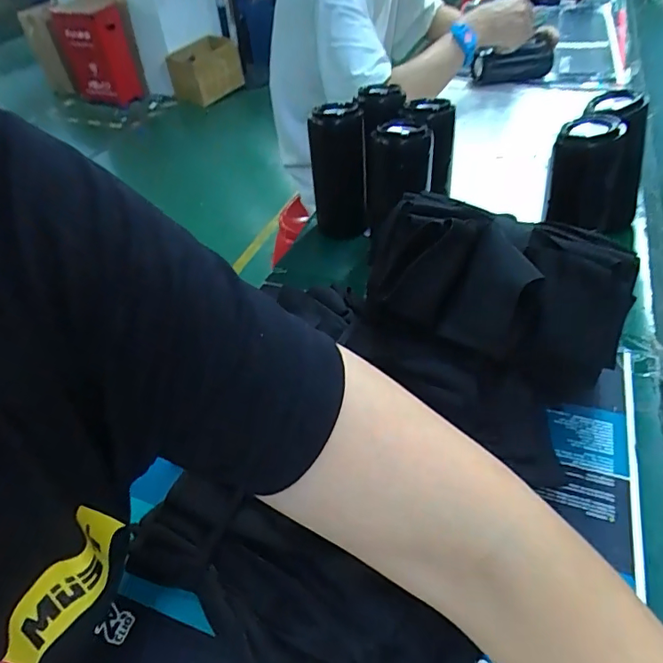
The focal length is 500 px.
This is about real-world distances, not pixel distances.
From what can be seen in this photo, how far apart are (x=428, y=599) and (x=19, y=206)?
0.755ft

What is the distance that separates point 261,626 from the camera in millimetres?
282

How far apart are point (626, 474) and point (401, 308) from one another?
0.210 m

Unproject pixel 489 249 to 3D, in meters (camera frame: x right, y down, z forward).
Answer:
(0.106, -0.055, 0.336)

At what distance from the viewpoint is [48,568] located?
205mm

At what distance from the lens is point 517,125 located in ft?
2.646

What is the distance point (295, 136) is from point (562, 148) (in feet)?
1.936

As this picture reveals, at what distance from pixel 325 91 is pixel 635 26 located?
671 millimetres

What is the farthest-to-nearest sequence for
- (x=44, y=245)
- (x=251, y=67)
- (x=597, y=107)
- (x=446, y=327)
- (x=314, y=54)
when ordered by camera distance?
(x=251, y=67)
(x=314, y=54)
(x=597, y=107)
(x=446, y=327)
(x=44, y=245)

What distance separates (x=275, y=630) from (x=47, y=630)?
0.116 m

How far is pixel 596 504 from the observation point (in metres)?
0.356

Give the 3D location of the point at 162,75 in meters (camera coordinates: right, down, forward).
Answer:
(-0.727, -1.097, 2.139)

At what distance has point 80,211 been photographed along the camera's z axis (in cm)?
15.9

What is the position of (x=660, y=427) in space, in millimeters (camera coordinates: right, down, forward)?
(261, 76, 395)

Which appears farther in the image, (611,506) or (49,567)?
(611,506)

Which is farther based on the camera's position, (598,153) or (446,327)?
(598,153)

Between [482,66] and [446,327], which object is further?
[482,66]

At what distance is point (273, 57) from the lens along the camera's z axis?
3.354ft

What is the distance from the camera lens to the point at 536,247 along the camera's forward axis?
13.48 inches

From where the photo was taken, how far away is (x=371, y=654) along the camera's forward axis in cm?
26.0

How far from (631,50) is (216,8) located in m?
1.838

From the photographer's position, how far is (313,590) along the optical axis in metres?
0.282

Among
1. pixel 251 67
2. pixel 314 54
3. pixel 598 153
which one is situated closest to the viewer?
pixel 598 153
